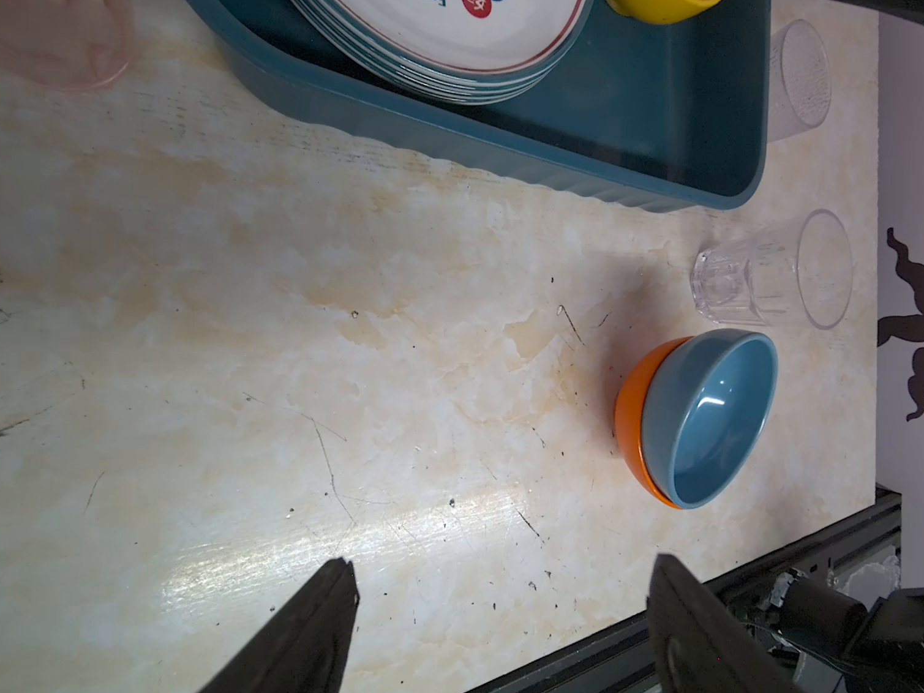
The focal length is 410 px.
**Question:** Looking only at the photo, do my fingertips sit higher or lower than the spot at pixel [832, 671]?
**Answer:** The fingertips are higher in the photo.

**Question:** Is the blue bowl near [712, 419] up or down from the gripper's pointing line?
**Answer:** In the gripper's own frame, the vertical direction toward the blue bowl near [712, 419] is down.

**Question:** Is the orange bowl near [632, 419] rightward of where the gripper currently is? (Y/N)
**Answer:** Y

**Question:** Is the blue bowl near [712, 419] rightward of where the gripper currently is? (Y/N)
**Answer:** Y

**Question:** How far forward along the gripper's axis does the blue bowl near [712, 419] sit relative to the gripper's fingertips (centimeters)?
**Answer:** Around 19.6 cm to go.

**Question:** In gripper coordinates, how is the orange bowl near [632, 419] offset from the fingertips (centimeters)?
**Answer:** The gripper should go 9.2 cm to the right, 7.2 cm down and 16.0 cm forward.

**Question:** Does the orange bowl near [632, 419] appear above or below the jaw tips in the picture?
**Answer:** The orange bowl near [632, 419] appears above the jaw tips in the picture.

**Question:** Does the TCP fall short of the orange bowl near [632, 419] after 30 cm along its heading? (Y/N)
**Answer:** N

